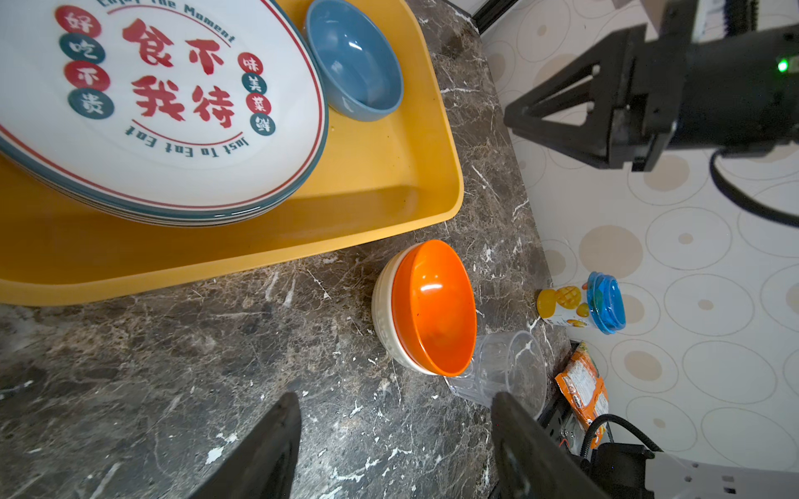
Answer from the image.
> What's the remaining forward stroke to the orange bowl near <432, 307>?
Options: 8 cm | 18 cm
18 cm
> How far is the white bowl near <382, 322> in front of your fingers, counting only the gripper's forward direction?
Options: 6 cm | 13 cm | 3 cm | 2 cm
13 cm
> The orange bowl near <432, 307>: left or right of the hand?
Options: left | right
right
> side-to-side offset of the white bowl near <382, 322> from fingertips
Give it in centimeters. Round it.
1 cm to the left
